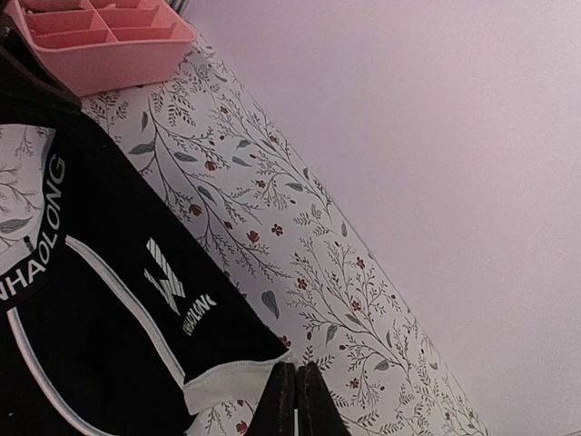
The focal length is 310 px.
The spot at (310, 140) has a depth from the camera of 19 inches.
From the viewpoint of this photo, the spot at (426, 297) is 18 inches away.
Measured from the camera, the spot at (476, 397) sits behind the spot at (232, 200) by 2 inches.
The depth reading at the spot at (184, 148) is 14 inches.
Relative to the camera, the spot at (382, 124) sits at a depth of 16 inches.
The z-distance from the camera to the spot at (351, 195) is 19 inches.
